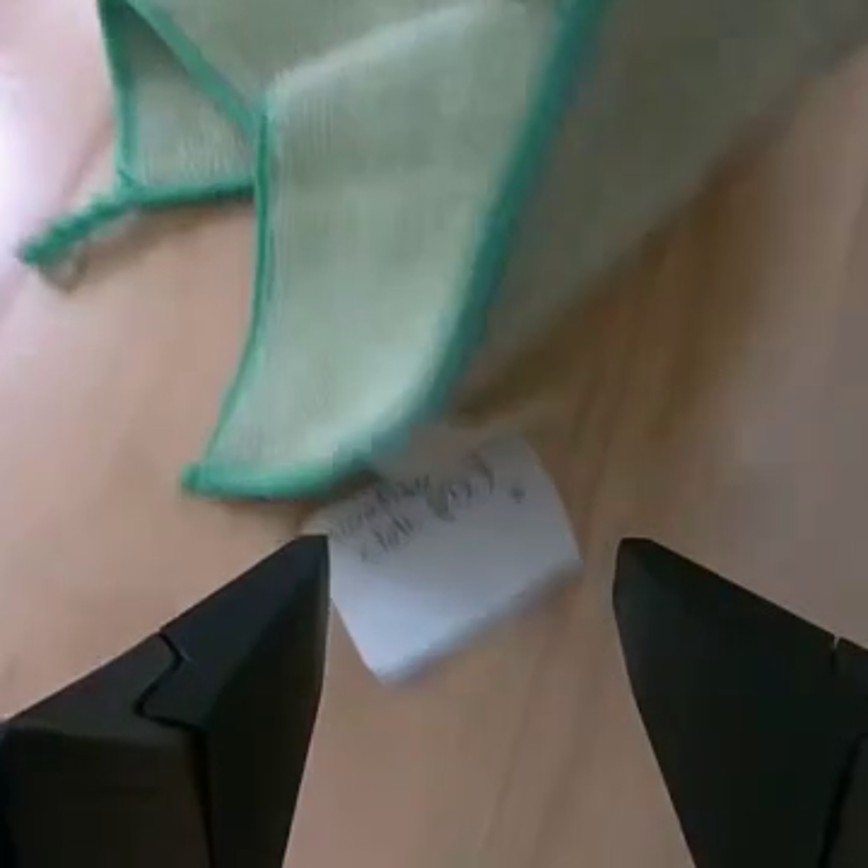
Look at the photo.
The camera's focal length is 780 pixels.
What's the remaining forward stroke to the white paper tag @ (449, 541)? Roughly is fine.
5 cm
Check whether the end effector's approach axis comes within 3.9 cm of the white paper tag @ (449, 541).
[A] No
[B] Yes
[B]
